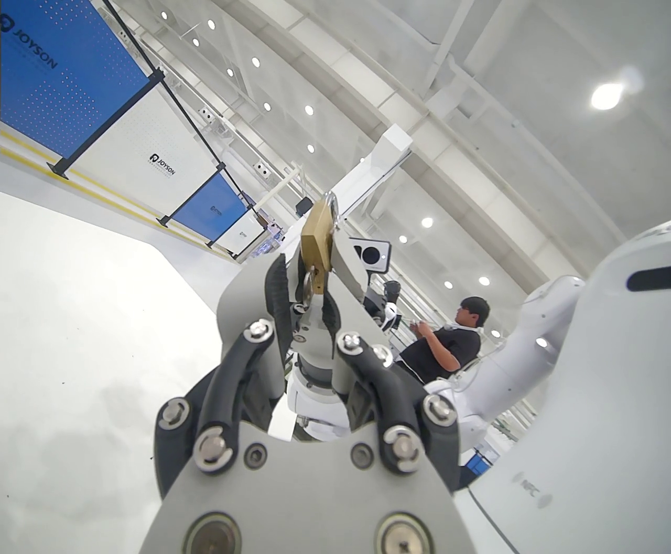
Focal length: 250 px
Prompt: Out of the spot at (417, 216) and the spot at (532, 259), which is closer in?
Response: spot at (532, 259)

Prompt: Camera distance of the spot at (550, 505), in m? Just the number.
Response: 0.16

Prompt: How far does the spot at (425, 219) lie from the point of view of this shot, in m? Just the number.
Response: 6.94

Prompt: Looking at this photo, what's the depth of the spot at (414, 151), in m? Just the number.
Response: 5.80

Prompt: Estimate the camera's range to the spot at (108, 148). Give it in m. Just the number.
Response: 1.98

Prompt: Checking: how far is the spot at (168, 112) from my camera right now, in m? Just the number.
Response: 2.14

